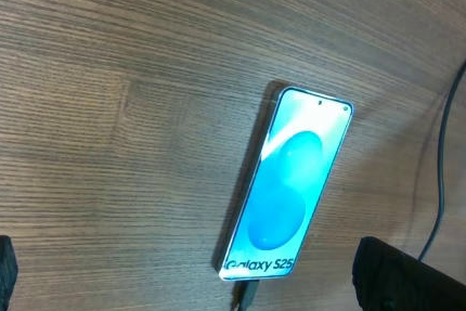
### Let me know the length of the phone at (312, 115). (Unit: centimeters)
about 14.4 cm

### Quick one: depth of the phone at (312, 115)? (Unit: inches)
about 9.2 in

